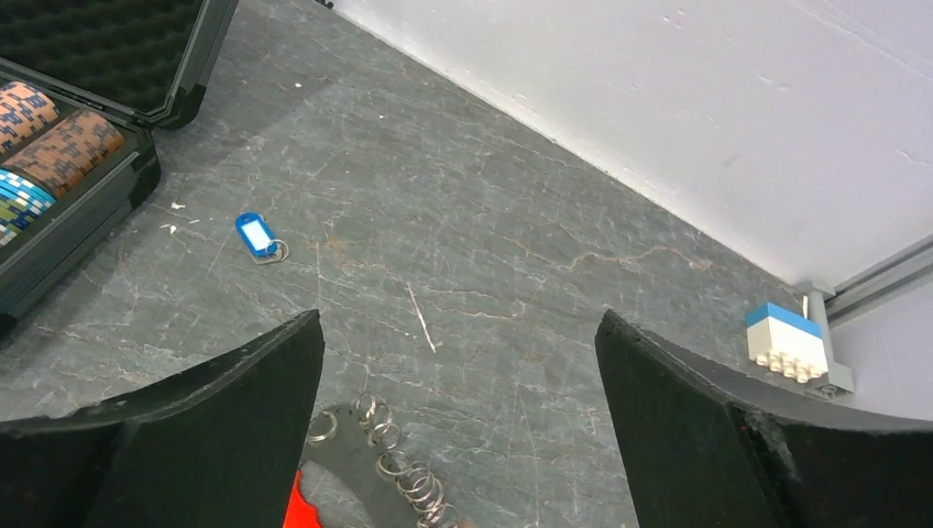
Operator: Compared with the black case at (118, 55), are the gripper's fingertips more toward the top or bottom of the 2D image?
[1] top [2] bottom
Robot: [2]
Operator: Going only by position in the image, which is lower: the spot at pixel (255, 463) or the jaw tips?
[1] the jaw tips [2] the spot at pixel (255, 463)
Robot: [2]
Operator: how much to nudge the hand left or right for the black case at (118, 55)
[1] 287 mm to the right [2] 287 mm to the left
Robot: [2]
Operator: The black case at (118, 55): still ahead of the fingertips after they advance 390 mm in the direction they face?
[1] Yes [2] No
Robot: [2]
